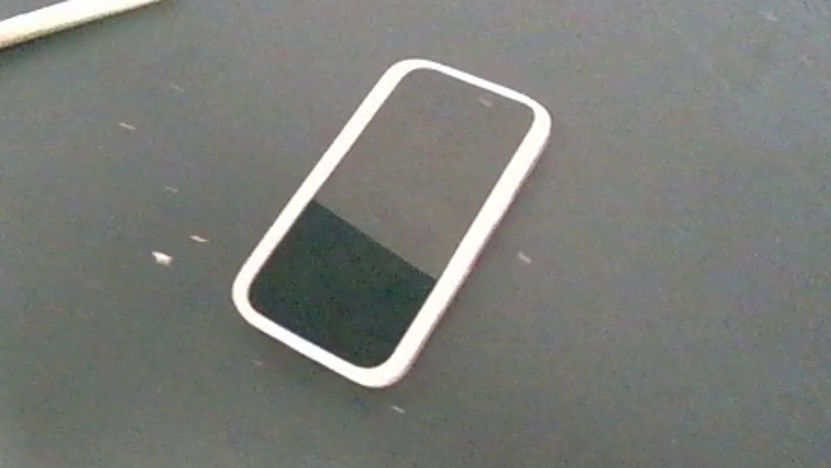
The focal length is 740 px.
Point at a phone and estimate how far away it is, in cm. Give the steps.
Location: (350, 281)
Edges: (317, 166), (475, 263)
Apparent size = √((475 - 317)² + (263 - 166)²) = 185 px
Physical size ≈ 8.1 cm
Depth = focal length × physical size / apparent size = 740 × 8.1 / 185 = 32.4 cm
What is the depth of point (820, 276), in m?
0.283
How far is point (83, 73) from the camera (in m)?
0.378
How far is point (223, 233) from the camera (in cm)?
32.3
